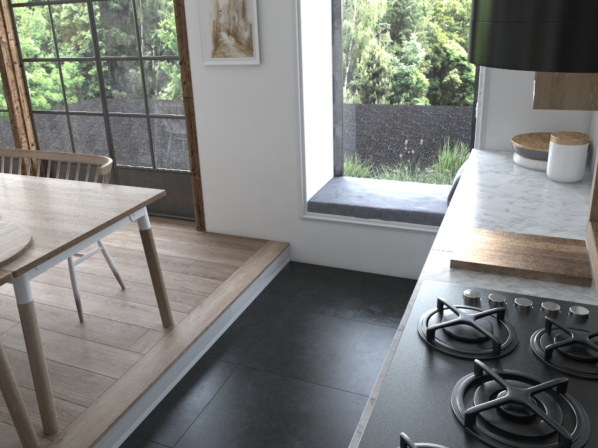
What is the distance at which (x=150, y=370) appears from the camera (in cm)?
259

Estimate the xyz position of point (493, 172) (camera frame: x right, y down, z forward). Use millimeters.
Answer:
(957, -257, 2764)

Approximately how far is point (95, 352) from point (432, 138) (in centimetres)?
256

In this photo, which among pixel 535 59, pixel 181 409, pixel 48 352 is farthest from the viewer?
pixel 48 352

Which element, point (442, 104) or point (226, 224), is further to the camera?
point (226, 224)

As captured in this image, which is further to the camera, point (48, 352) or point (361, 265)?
point (361, 265)

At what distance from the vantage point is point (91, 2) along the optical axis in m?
3.94

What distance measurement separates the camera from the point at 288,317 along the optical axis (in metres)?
3.25

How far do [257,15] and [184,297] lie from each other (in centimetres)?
177

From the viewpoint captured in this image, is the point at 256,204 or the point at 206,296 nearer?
the point at 206,296

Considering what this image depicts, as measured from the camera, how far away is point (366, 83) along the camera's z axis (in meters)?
3.87

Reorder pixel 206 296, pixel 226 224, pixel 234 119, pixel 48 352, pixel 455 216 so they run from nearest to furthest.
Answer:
pixel 455 216, pixel 48 352, pixel 206 296, pixel 234 119, pixel 226 224

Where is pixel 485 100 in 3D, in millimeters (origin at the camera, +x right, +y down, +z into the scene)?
(1028, -685, 3065)

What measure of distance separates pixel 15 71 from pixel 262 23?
7.70 feet

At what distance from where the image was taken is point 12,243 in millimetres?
2081

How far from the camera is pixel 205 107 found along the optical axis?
12.3 ft

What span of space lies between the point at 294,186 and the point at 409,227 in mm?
799

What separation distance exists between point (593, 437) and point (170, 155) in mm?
3557

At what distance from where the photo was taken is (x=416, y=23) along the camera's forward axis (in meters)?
3.61

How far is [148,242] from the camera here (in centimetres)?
272

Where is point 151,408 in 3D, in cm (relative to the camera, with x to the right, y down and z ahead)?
(-67, 85, 254)

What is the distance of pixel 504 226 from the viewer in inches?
84.0

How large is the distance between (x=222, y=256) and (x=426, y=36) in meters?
1.99
